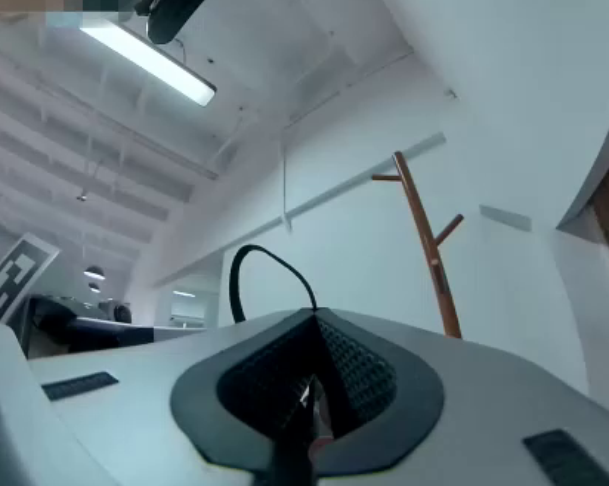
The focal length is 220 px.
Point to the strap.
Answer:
(235, 287)

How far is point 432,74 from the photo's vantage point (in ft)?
3.403

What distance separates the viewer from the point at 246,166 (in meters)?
2.361

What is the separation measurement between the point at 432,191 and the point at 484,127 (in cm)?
40.2

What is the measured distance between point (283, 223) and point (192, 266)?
1.695 m

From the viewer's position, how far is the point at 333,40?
3.913 feet

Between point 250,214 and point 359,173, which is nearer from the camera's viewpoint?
point 359,173

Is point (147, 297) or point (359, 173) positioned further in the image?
point (147, 297)

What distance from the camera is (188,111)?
1998 mm

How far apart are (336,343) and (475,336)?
3.233ft

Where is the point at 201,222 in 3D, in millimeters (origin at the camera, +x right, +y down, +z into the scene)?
(-1330, -232, 2791)

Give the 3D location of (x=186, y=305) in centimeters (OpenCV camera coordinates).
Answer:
(-227.1, 126.2, 420.8)

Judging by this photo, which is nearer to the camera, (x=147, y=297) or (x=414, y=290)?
(x=414, y=290)

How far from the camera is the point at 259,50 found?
1317 millimetres

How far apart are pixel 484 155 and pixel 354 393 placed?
107.0 cm

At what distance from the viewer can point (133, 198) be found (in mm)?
3428

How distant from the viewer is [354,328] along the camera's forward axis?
0.305 feet

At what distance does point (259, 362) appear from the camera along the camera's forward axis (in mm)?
81
